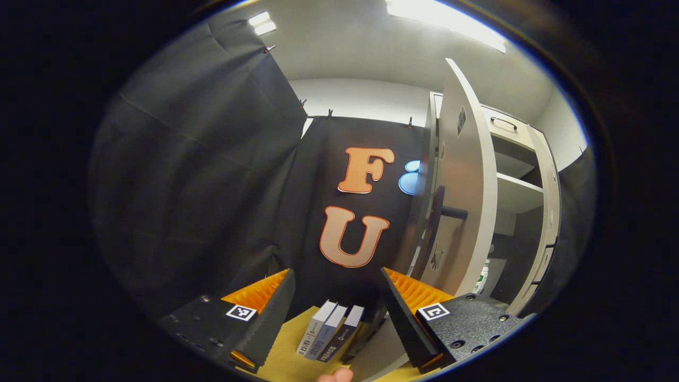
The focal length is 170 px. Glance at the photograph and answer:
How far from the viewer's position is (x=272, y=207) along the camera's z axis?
2.467ft

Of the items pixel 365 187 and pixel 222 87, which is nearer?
pixel 222 87

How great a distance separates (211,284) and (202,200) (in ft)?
1.205

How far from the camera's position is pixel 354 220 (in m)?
0.804

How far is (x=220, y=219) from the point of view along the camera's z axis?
49.0cm

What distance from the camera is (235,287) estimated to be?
52.3 centimetres

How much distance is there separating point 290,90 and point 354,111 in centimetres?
58.1

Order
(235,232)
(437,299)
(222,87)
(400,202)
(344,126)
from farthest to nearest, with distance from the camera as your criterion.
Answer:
1. (344,126)
2. (400,202)
3. (235,232)
4. (222,87)
5. (437,299)

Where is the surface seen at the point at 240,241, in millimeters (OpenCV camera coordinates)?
(-393, 216, 580)

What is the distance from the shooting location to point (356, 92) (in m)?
1.291

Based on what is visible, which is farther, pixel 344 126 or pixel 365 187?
pixel 344 126

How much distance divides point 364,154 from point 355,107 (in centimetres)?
64.6

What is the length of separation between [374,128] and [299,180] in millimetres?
563

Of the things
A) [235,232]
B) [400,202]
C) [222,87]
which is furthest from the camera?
[400,202]

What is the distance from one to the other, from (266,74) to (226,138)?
40.9 cm

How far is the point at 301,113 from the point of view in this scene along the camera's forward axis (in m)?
0.942

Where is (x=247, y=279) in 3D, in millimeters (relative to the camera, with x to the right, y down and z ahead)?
(-401, 437, 591)

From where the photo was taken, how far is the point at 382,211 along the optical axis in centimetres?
79.0

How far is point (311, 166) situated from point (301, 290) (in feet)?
2.577

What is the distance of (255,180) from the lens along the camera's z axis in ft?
2.116

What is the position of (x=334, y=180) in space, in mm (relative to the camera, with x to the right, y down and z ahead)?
(-13, -82, 891)

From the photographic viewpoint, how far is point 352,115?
110.5 centimetres

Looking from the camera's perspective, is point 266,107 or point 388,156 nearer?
point 266,107
